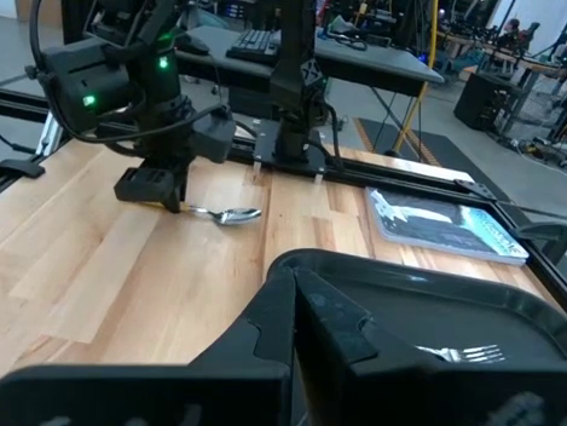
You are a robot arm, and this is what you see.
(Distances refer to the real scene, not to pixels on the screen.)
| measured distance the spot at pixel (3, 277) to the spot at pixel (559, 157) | 464.9 cm |
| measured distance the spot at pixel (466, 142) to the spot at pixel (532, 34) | 154.5 cm |
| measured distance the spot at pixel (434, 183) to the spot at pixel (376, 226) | 23.0 cm |
